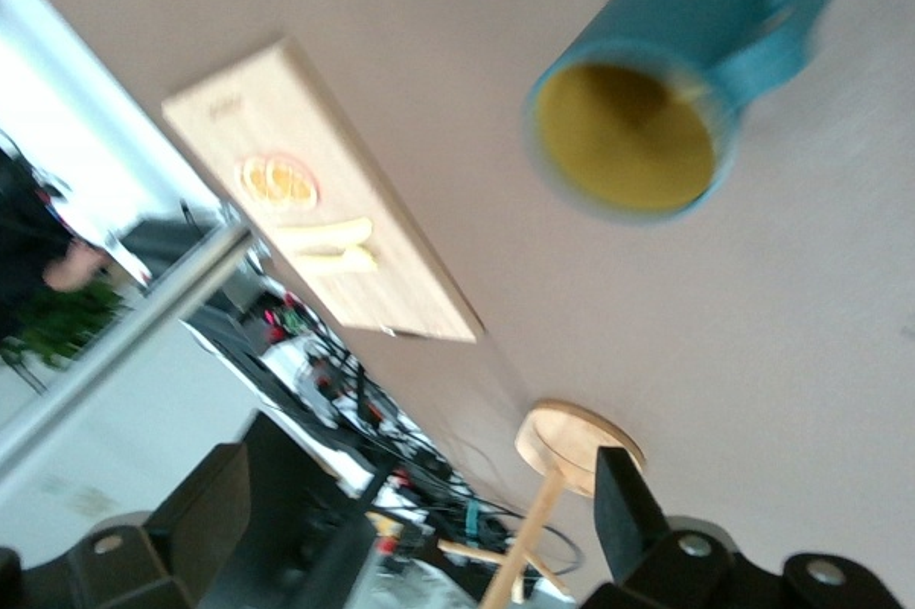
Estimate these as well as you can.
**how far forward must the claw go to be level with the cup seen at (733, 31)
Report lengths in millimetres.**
Approximately 81 millimetres

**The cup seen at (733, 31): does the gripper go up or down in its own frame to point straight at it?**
Up

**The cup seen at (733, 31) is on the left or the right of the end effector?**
Right

